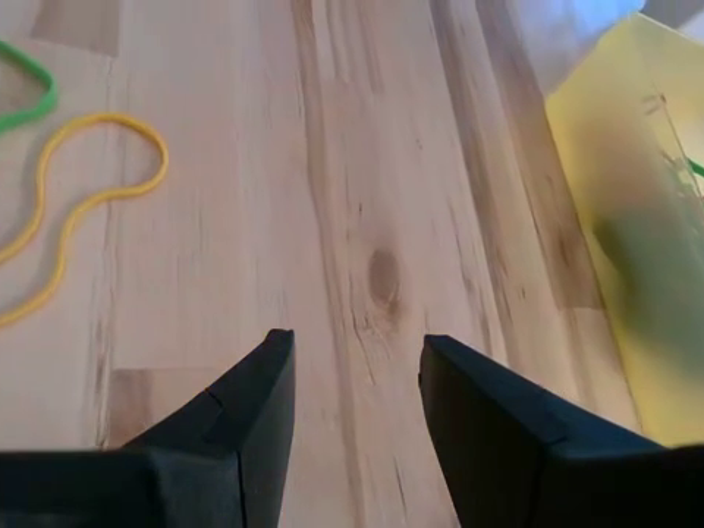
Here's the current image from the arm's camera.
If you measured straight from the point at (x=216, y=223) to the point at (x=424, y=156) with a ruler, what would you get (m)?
Around 0.126 m, point to point.
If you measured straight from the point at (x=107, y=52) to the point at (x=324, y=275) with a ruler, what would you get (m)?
Around 0.127 m, point to point.
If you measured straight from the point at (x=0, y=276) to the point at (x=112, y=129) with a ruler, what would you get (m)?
Around 0.068 m, point to point.
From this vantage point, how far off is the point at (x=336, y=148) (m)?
It's about 0.229 m away.
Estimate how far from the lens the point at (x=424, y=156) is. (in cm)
The camera is 25.8 cm from the point at (x=424, y=156).
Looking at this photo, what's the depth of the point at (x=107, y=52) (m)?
Close to 0.186 m.
